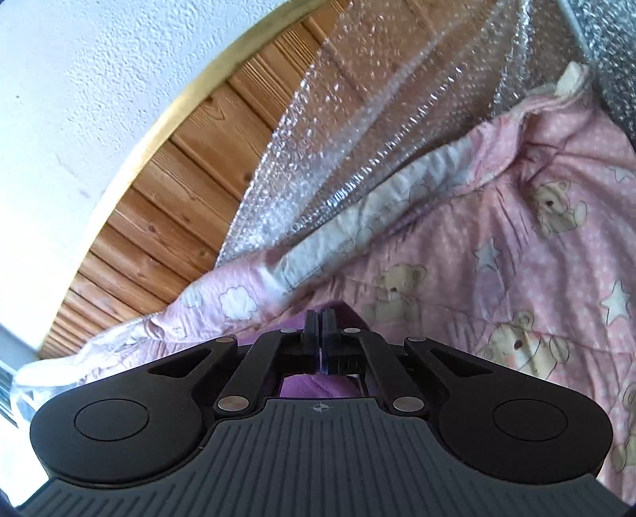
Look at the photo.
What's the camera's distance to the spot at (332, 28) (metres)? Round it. 0.18 m
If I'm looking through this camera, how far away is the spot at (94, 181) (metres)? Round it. 0.25 m
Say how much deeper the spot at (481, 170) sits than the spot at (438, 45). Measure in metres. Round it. 0.05 m
